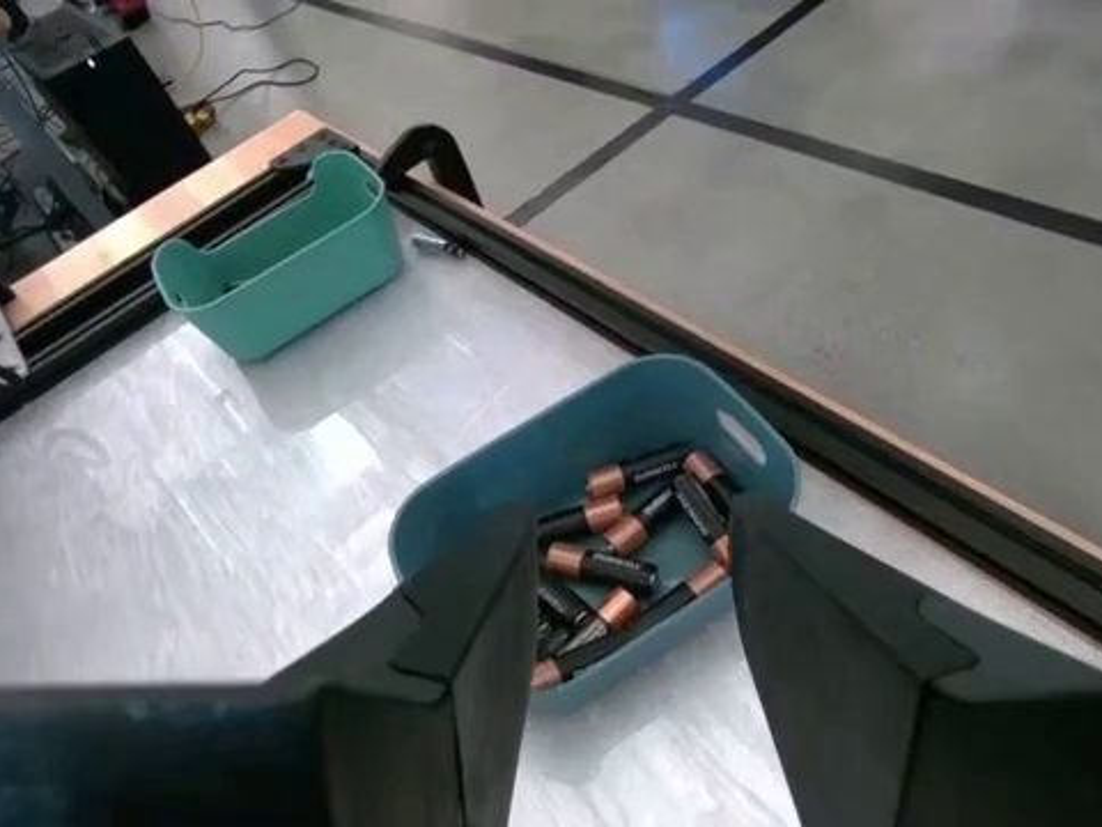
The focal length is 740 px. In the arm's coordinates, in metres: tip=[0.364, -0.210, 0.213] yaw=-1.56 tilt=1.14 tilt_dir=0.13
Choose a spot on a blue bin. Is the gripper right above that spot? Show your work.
Blue bin: at (591, 518)
Spot straight below the gripper: below the image
Offset right in the image ≈ -0.045 m
Offset up in the image ≈ 0.136 m
Image right, in the arm's axes = (cos(yaw), sin(yaw)) = (cos(-1.56), sin(-1.56)) = (0.011, -1.000)
Image up, in the arm's axes = (-sin(yaw), cos(yaw)) = (1.000, 0.011)
Move = offset right × image right + offset up × image up = -0.045 × (0.011, -1.000) + 0.136 × (1.000, 0.011) = (0.136, 0.046) m
Goal = tip + move = (0.364, -0.210) + (0.136, 0.046) = (0.500, -0.164) m
Distance to move = √(0.136² + 0.046²) = 0.144 m
Lined up (within 0.02 m)? 0.144 ≥ 0.02, so no
